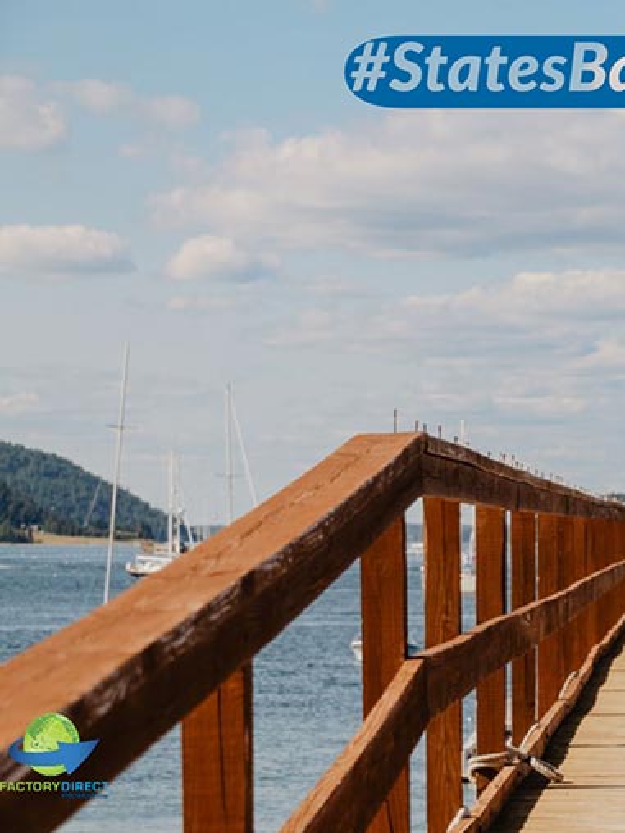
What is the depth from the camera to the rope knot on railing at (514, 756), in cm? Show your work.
Edges: (463, 771), (562, 774)
Real span parallel to the image plane ≈ 36.7 cm
Span in pixels = √((562 - 463)² + (774 - 771)²) = 99 px
Focal length ≈ 1710 px
Depth = focal length × real span / span in pixels = 1710 × 36.7 / 99 = 633.9 cm
